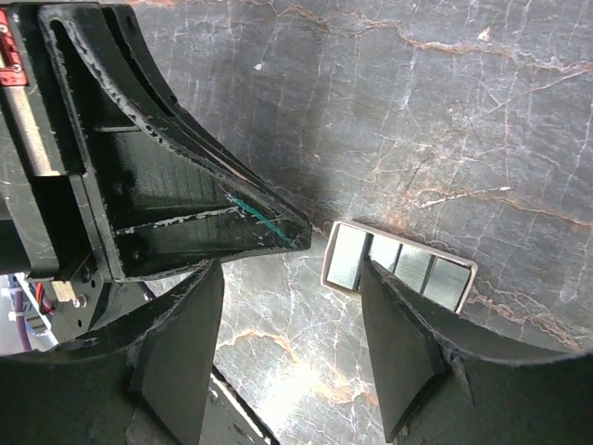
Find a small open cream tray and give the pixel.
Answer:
(399, 264)

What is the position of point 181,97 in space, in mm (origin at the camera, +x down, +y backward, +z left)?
(-74, -237, 68)

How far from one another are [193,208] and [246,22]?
108 mm

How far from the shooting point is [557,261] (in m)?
0.14

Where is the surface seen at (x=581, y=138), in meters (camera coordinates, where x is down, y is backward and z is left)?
(-0.028, -0.131, -0.094)

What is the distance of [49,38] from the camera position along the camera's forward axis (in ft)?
0.38

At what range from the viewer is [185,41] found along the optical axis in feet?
0.76

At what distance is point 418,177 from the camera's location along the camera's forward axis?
0.16 metres

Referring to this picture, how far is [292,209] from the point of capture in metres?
0.17

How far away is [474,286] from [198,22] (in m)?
0.20

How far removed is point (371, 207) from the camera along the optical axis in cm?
17.4

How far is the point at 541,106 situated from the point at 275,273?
13.5 cm

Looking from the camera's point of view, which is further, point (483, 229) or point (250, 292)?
point (250, 292)

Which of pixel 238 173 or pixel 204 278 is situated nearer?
pixel 204 278

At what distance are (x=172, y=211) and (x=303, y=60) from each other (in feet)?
0.31

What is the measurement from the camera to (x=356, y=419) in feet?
0.61

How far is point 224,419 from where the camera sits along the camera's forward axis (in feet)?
0.77
